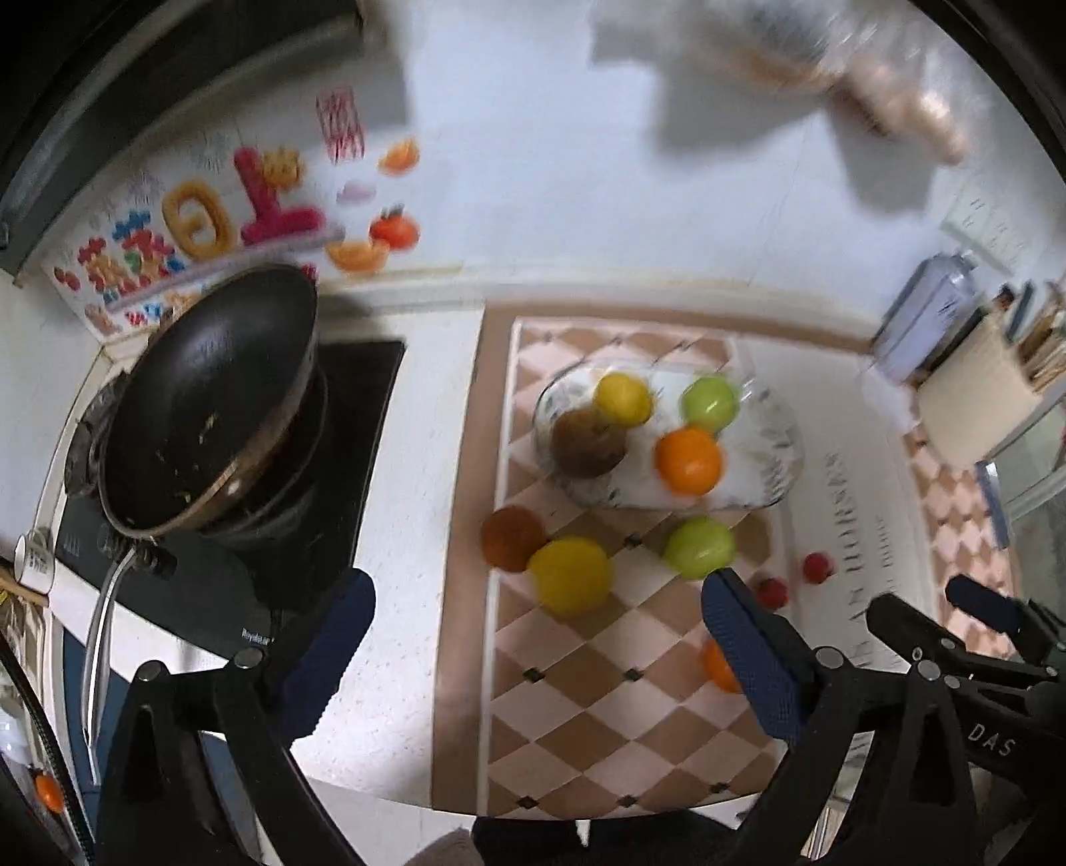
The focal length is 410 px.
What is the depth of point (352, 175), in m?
0.33
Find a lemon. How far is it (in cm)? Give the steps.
Position in the image: (571, 569)
Endpoints: (537, 588), (610, 563)
Apparent size = √((610 − 537)² + (588 − 563)²) = 77 px
Real size ≈ 5.8 cm
Depth = focal length × real size / apparent size = 410 × 5.8 / 77 = 30.9 cm
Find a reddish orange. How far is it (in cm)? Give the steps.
Position in the image: (690, 464)
Endpoints: (674, 430), (705, 493)
Apparent size = √((705 − 674)² + (493 − 430)²) = 70 px
Real size ≈ 6.1 cm
Depth = focal length × real size / apparent size = 410 × 6.1 / 70 = 35.7 cm
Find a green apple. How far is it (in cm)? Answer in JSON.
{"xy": [708, 401], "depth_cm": 36.0}
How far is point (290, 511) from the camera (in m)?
0.36
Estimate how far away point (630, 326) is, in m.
0.48
